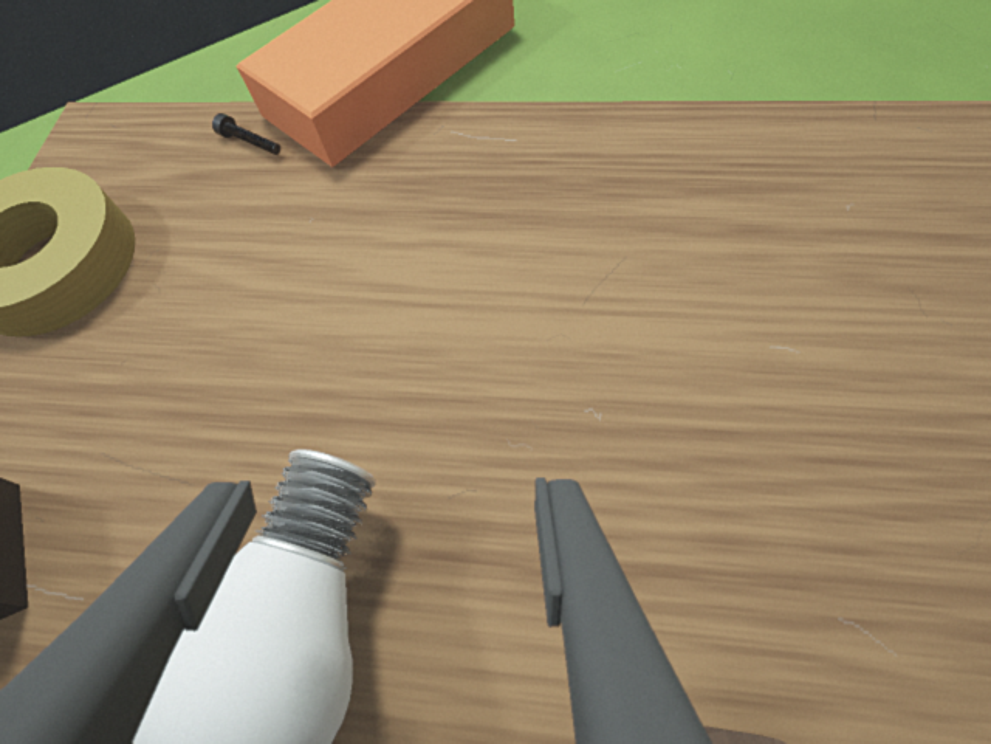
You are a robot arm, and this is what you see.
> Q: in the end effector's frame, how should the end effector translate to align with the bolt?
9.1 centimetres left, then 4.0 centimetres up.
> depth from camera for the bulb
Approx. 13.9 centimetres.
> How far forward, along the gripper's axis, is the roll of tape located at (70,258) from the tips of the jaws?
Approx. 13.5 centimetres.
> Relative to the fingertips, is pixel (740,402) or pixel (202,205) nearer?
Pixel (740,402).
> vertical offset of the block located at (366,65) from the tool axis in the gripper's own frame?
6.6 centimetres up.
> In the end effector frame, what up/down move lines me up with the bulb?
4.4 centimetres down.
